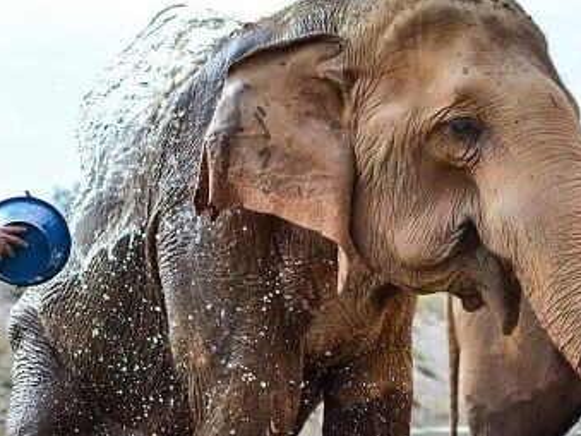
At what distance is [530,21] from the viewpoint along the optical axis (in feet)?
21.1

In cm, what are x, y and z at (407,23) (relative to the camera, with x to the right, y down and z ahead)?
(39, -65, 636)

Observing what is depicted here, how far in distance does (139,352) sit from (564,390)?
401cm

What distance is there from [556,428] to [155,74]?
13.8 ft

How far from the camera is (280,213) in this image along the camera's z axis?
6.41 meters

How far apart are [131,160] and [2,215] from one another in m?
1.01

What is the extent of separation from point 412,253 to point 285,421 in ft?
3.06

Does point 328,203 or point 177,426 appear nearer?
point 328,203

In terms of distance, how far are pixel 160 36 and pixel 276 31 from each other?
133 centimetres

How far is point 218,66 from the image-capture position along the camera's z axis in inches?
277

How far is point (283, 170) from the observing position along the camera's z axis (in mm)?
6395

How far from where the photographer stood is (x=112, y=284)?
24.7ft

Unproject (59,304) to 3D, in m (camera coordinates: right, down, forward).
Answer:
(-0.95, 0.36, 7.84)

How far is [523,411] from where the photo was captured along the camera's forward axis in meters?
10.9

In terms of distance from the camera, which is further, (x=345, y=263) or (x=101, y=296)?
(x=101, y=296)

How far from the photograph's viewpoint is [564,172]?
590 centimetres

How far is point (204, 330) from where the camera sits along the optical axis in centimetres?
682

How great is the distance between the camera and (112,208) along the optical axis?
7.56m

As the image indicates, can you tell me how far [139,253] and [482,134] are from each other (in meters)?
1.80

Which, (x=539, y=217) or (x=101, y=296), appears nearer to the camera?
(x=539, y=217)

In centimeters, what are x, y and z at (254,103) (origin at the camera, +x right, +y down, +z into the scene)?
(-12, -38, 643)
